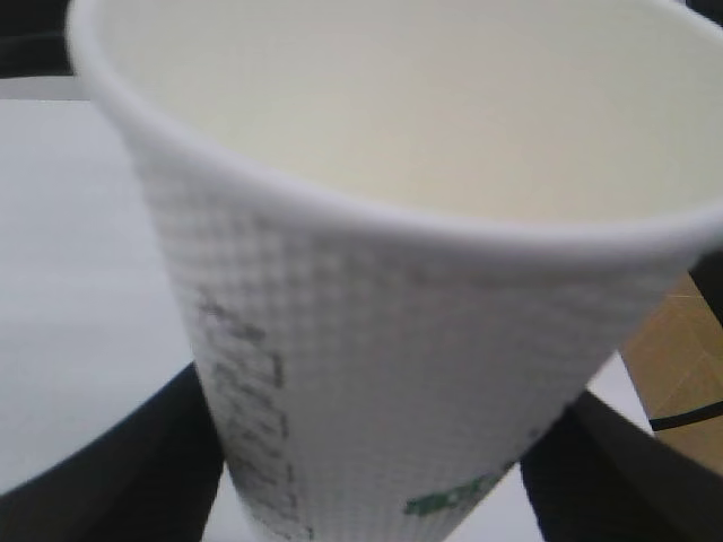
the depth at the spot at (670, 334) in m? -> 1.257m
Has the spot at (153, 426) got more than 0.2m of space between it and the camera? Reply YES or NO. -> NO
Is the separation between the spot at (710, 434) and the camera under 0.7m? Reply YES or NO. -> NO
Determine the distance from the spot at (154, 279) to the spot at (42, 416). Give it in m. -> 0.106m
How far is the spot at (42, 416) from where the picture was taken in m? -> 0.265m
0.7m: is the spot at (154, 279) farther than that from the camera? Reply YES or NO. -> NO
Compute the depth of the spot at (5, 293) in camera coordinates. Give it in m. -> 0.334m
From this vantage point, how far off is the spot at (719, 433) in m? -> 0.953m
